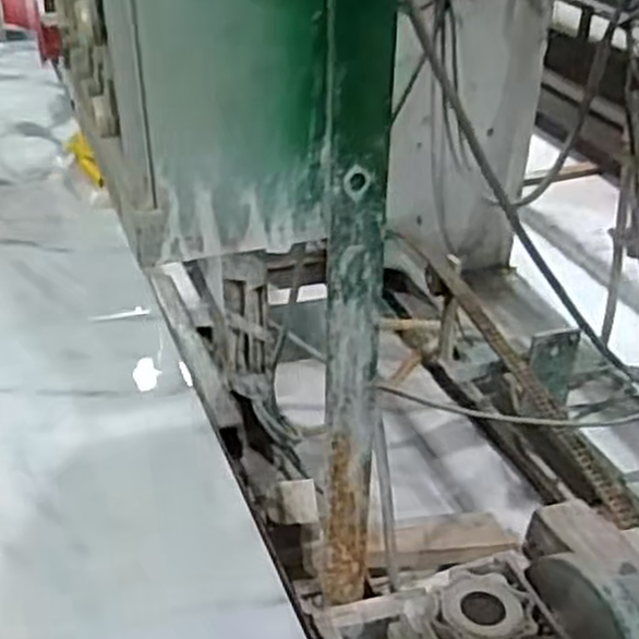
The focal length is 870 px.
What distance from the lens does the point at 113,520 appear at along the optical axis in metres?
0.932

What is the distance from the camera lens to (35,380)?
117.1cm

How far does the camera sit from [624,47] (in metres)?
2.327

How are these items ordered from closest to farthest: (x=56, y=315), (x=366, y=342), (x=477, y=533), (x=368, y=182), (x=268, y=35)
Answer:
(x=268, y=35) < (x=368, y=182) < (x=366, y=342) < (x=477, y=533) < (x=56, y=315)

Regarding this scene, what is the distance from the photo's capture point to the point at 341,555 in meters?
0.924

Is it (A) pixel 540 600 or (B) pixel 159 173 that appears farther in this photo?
(A) pixel 540 600

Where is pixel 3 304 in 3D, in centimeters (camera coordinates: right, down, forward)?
(-49.7, -2.0, 136.2)

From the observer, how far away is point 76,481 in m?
0.982

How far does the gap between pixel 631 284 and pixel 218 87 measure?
6.890 feet

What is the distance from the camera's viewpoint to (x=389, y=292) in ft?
9.268

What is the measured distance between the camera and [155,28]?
0.624 metres

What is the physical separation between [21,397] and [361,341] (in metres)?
0.553

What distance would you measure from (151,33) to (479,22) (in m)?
2.278

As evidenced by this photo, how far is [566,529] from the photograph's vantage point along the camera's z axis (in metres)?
1.237

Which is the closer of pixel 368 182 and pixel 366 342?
pixel 368 182

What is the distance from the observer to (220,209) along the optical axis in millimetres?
695

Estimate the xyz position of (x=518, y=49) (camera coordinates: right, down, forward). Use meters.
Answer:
(0.585, -0.783, 2.793)

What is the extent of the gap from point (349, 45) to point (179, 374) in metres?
0.634

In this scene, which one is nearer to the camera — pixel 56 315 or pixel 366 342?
pixel 366 342

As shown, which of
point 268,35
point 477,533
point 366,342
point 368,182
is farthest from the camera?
point 477,533

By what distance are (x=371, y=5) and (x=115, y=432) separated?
0.622 meters

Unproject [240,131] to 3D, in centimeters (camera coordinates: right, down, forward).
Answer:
(-6.0, -13.6, 67.5)

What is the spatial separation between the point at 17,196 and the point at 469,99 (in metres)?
1.539
